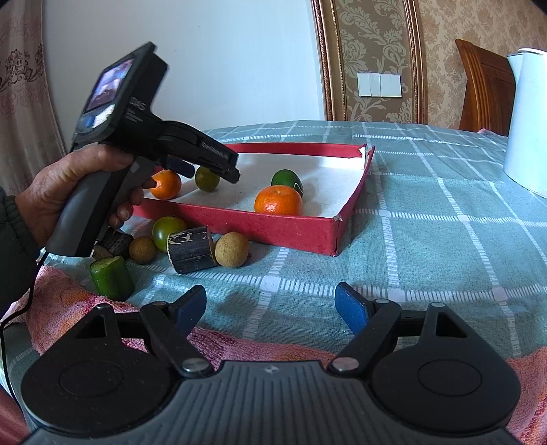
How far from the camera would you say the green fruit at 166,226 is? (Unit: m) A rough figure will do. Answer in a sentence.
The distance from the camera to the green fruit at 166,226 is 0.22 m.
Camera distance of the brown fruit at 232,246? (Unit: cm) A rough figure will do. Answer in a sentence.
The depth of the brown fruit at 232,246 is 19 cm.
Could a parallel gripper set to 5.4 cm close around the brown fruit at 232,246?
Yes.
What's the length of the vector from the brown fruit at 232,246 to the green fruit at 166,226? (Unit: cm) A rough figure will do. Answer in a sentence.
The segment joining the brown fruit at 232,246 and the green fruit at 166,226 has a length of 7 cm.
